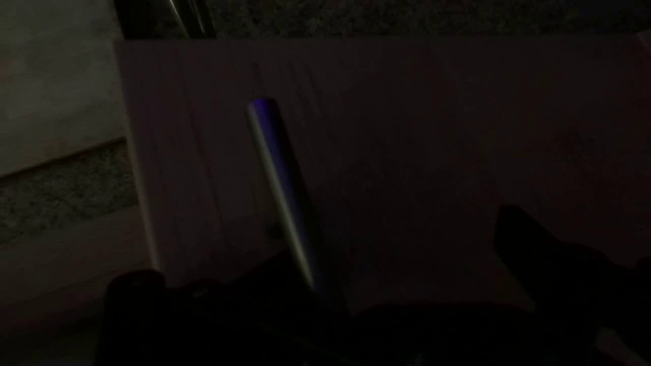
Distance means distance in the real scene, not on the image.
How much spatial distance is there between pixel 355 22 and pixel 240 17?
211mm

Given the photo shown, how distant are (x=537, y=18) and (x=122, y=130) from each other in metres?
0.723

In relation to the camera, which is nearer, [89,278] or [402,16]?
[89,278]

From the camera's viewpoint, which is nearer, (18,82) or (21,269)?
(21,269)

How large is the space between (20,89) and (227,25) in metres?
0.351

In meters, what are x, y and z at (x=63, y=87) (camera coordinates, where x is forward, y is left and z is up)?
(0.604, 0.425, 0.155)

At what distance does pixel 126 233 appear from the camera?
306 millimetres

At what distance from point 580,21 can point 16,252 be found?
2.777ft

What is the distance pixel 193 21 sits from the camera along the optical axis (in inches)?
22.00

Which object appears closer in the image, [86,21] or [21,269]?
[21,269]

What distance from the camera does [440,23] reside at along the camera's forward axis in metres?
0.661

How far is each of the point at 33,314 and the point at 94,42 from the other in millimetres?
498

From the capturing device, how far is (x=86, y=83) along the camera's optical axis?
0.606 meters

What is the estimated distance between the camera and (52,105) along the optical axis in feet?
1.957

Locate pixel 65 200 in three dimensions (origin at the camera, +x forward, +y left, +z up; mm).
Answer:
(604, 423, -27)

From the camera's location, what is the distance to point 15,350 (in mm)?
358

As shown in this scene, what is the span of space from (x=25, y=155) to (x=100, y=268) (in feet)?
1.392

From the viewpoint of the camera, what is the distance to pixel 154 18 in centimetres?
71.7

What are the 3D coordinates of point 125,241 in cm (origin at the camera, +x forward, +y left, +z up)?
(30.5, 16.4, -4.8)

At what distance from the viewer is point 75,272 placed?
301mm

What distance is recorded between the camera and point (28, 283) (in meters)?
0.302
